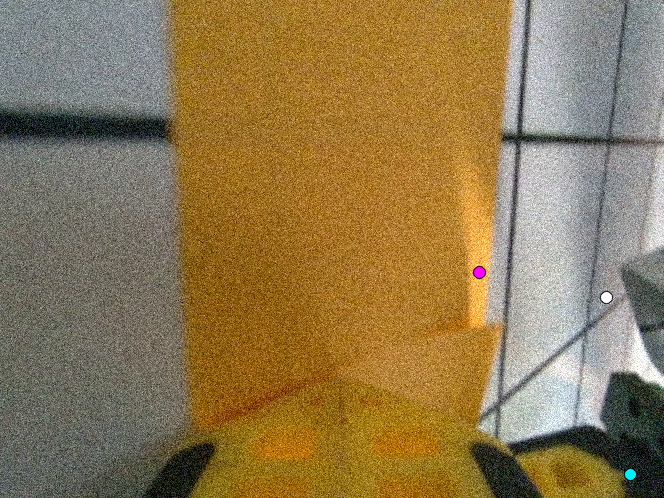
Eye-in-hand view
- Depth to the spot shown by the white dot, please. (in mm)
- 240 mm
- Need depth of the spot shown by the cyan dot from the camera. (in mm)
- 120 mm
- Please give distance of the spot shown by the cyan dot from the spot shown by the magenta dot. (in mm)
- 73 mm
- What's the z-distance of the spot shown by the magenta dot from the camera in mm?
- 131 mm
